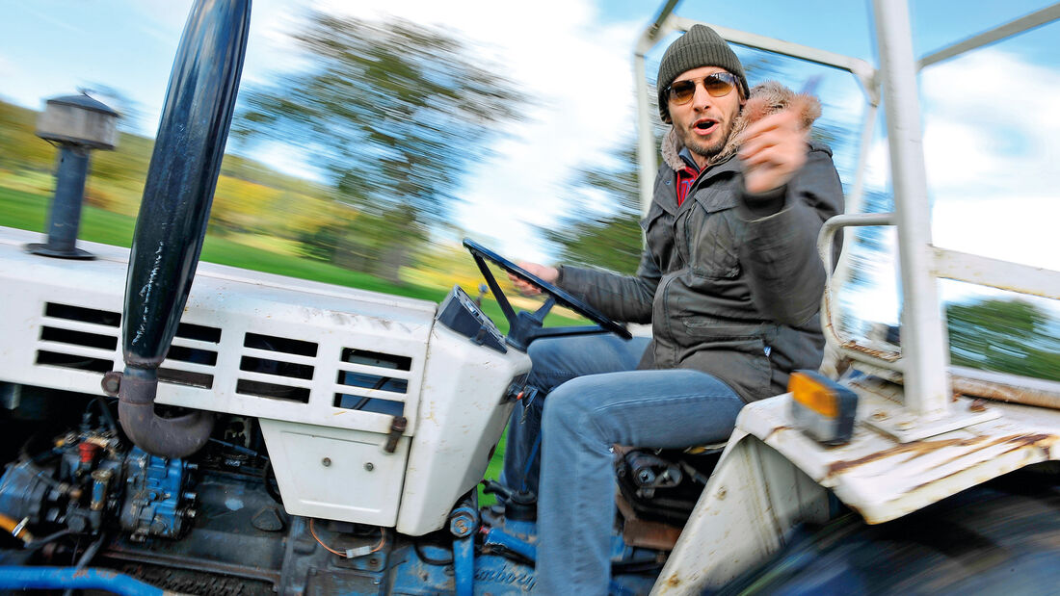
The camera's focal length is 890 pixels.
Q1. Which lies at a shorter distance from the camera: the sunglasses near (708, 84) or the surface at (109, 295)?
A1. surface at (109, 295)

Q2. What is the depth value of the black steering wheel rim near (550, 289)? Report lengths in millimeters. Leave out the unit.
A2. 1815

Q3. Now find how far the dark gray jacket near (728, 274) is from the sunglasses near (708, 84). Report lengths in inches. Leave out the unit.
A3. 17.7

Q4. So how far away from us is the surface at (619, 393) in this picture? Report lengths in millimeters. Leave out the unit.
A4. 1531

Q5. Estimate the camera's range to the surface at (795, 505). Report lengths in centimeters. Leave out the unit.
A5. 139.5

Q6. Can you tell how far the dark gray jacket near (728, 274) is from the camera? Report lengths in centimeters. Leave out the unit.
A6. 164.7

